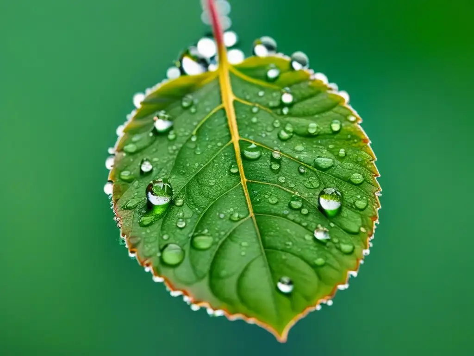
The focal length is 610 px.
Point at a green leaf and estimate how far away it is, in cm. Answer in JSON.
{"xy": [247, 191], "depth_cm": 9.7}
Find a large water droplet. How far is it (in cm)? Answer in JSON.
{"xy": [330, 201], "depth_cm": 9.4}
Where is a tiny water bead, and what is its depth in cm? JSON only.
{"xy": [193, 62], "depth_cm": 12.1}
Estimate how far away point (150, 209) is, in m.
0.097
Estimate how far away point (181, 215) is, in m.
0.096
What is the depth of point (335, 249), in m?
0.091
